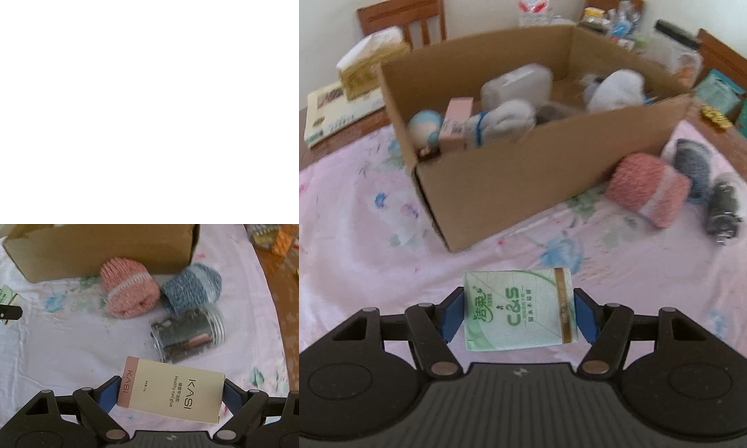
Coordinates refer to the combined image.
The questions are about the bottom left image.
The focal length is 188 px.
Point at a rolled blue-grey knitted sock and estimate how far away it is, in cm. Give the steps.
Pixel: (193, 289)
Edge pixels: (162, 298), (221, 276)
Size in pixels = √((221 − 162)² + (298 − 276)²) = 63 px
True size ≈ 8.0 cm
Distance = focal length × true size / size in pixels = 188 × 8.0 / 63 = 23.9 cm
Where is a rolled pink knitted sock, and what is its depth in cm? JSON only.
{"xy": [129, 290], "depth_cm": 21.7}
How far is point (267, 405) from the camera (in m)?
0.08
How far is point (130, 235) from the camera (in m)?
0.20
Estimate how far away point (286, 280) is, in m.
0.29
